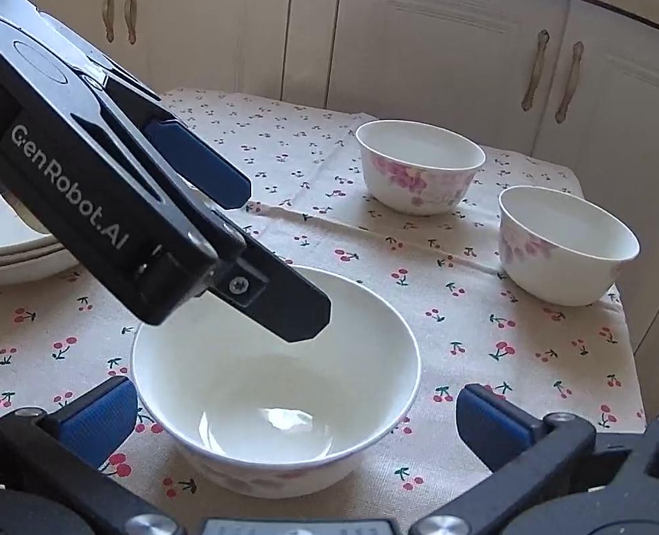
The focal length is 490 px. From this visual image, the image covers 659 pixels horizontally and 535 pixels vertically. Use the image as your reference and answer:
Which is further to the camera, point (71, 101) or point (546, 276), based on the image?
point (546, 276)

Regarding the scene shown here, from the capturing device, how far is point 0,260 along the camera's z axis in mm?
234

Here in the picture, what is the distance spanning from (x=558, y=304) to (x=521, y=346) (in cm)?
5.1

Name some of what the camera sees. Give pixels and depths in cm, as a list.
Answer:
- stacked plates (2,254): 23.4 cm

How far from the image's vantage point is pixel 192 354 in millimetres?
192

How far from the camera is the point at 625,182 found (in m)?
0.765

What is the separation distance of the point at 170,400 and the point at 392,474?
101mm

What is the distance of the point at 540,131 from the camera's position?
0.777m

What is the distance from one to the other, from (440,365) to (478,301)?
0.071m

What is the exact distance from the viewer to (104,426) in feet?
0.335

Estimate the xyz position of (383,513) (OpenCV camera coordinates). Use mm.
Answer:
(23, 101, 186)

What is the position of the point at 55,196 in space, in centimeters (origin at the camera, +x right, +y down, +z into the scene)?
(-5.2, -1.4, 8.5)

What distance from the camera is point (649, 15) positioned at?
22.65 inches

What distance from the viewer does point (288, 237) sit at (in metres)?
0.355

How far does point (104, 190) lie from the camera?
8.7 cm

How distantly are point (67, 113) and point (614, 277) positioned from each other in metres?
0.318

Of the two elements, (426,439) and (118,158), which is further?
(426,439)

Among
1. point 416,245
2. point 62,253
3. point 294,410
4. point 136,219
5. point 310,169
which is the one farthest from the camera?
point 310,169
